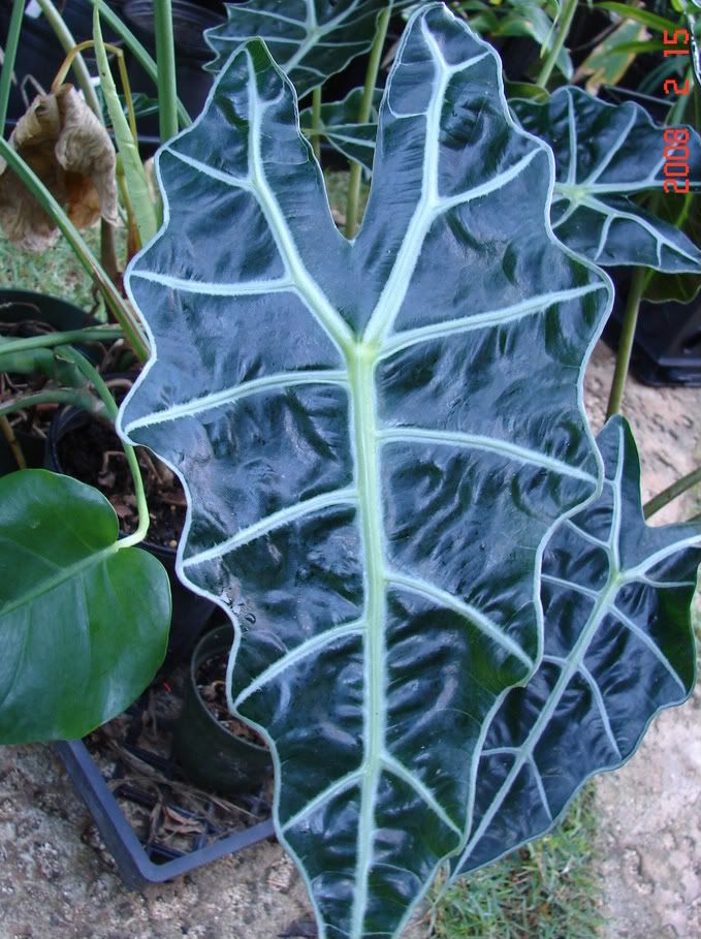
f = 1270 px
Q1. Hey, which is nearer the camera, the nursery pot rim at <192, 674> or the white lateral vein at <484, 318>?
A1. The white lateral vein is the nearer one.

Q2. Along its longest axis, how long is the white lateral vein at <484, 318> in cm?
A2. It measures roughly 10.0 centimeters.

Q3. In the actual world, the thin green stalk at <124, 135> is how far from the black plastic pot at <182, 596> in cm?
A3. Roughly 26.3 centimeters in a straight line.

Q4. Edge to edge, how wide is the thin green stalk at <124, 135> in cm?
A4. Maybe 1.0 centimeters.

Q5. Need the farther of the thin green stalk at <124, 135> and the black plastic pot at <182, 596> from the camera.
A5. The black plastic pot is more distant.

